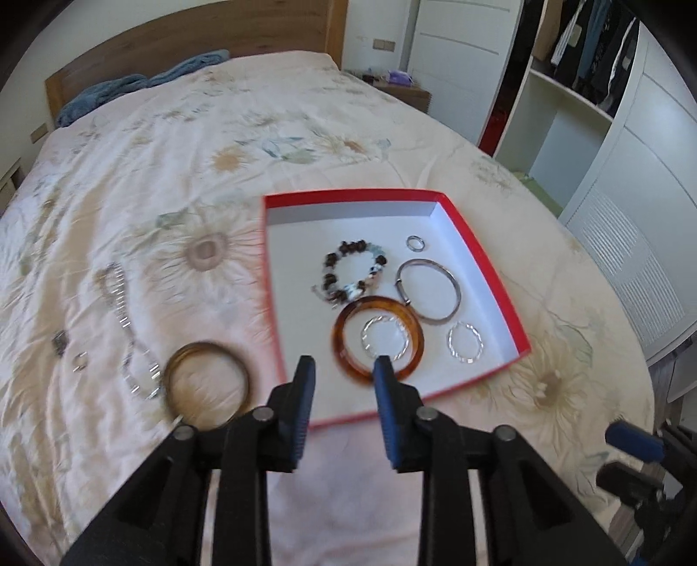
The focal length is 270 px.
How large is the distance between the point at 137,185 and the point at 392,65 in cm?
190.6

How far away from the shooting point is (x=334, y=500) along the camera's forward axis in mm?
144

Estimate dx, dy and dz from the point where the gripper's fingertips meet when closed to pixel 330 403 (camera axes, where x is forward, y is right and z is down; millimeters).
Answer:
(53, -10, 46)

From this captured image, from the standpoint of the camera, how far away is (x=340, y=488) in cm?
15.0

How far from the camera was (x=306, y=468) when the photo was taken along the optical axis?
15.7 centimetres

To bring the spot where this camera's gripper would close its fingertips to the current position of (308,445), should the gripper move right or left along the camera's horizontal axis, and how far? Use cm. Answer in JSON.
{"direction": "left", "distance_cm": 2.6}

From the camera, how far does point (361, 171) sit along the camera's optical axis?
344mm

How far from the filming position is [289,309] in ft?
0.717

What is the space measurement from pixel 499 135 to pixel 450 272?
4.559ft

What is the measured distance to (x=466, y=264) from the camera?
0.266 m

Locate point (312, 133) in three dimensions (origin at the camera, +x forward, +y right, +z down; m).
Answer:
(0.420, -0.060, -0.289)

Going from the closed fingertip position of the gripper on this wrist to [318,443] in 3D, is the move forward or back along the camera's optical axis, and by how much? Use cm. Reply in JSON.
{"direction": "forward", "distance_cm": 3.7}

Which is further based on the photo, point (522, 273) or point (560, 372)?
point (522, 273)

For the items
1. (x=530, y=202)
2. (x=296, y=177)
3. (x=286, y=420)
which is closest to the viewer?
(x=286, y=420)

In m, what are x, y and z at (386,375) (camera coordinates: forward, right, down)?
(0.102, 0.017, 0.033)

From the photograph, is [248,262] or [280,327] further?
[248,262]

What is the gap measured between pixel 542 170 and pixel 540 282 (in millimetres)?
1651

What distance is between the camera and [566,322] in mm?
237

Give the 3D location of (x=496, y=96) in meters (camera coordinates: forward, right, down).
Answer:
(0.917, 0.768, -0.998)

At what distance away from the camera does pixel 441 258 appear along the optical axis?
0.908 feet

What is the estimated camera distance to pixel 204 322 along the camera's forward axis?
0.207 m

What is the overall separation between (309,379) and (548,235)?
40.4 cm

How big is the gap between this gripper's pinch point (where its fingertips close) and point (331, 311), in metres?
0.096

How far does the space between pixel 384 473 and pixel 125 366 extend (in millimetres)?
236

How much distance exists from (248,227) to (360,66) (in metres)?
1.773

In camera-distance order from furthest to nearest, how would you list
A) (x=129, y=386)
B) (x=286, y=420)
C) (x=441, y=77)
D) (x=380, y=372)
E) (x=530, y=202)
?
(x=441, y=77) → (x=530, y=202) → (x=129, y=386) → (x=380, y=372) → (x=286, y=420)

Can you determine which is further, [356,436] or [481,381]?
[481,381]
